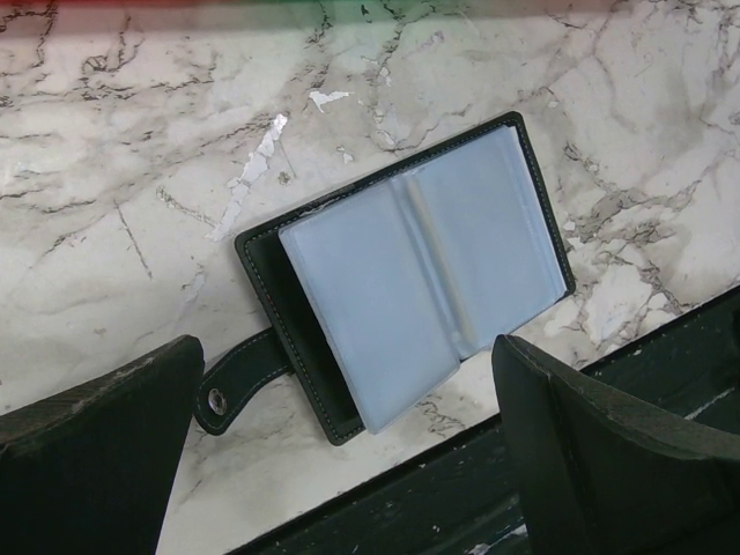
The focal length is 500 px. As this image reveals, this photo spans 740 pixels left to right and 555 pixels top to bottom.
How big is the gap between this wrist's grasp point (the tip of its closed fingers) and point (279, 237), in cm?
6.2

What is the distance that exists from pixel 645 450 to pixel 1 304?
0.652 ft

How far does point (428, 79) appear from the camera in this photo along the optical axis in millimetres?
238

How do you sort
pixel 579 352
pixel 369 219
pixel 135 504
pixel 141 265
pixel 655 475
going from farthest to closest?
pixel 579 352, pixel 369 219, pixel 141 265, pixel 135 504, pixel 655 475

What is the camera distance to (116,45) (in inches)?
7.26

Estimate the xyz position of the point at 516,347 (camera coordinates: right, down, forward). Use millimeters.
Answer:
(38, 18, 131)

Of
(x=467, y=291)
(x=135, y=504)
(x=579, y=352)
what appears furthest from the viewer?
(x=579, y=352)

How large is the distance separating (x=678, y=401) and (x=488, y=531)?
163mm

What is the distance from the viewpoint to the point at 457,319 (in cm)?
24.2

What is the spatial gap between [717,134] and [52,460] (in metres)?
0.398

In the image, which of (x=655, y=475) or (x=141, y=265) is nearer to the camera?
(x=655, y=475)

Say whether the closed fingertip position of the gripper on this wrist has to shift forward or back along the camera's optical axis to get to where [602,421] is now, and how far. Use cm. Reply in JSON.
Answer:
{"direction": "back", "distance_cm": 6.6}

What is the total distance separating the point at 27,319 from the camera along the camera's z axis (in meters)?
0.178

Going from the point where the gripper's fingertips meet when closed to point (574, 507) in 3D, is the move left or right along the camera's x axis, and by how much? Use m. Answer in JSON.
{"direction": "right", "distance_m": 0.044}

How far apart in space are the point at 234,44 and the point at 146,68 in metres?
0.036

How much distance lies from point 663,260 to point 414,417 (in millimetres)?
195

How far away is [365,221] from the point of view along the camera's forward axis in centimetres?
21.6

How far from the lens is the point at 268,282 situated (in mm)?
205

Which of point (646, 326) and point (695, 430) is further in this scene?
point (646, 326)

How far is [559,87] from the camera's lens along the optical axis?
0.271 m

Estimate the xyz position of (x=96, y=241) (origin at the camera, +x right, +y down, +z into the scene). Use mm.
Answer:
(-101, -13, 185)

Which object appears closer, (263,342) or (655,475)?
(655,475)

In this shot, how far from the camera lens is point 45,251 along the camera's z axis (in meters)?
0.179

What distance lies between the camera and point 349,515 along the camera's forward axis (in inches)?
9.32

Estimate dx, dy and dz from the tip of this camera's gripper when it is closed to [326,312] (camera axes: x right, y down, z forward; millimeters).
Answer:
(-11, -6, 51)

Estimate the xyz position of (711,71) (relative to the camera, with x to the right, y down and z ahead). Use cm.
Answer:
(22.3, -13.5, 32.4)
